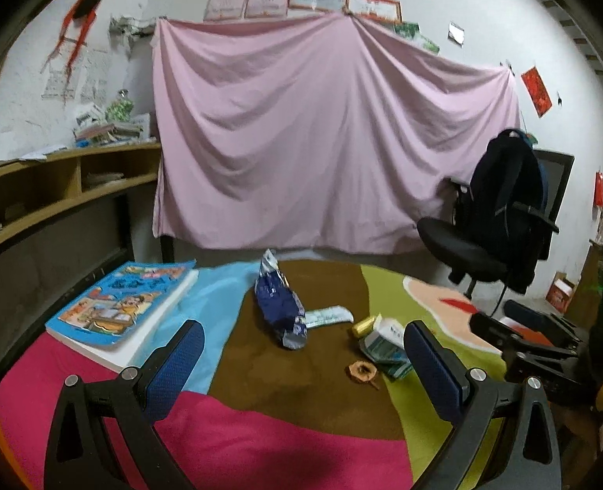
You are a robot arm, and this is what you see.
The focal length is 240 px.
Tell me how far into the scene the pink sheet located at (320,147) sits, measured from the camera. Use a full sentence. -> The pink sheet located at (320,147) sits 36.2 in from the camera.
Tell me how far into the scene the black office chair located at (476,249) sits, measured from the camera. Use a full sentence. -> The black office chair located at (476,249) sits 24.4 in from the camera.
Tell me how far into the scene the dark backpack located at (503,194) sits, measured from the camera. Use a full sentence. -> The dark backpack located at (503,194) sits 21.5 in from the camera.
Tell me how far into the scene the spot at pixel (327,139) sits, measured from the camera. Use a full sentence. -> The spot at pixel (327,139) sits 35.8 in from the camera.
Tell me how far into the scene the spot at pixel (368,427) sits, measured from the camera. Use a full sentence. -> The spot at pixel (368,427) sits 5.0 in from the camera.
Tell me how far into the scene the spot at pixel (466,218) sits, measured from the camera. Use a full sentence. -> The spot at pixel (466,218) sits 29.7 in from the camera.
